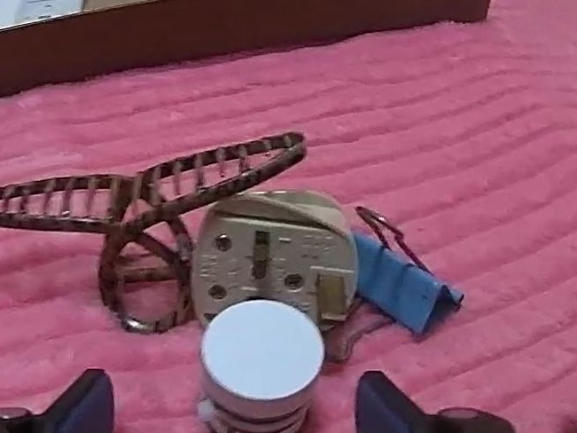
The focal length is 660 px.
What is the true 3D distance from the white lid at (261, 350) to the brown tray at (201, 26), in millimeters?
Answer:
205mm
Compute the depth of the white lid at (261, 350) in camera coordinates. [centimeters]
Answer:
Somewhere near 16.3cm.
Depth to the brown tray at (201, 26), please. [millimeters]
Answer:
I'd say 321mm.
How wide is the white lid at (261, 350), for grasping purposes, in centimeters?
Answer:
About 3.1cm.
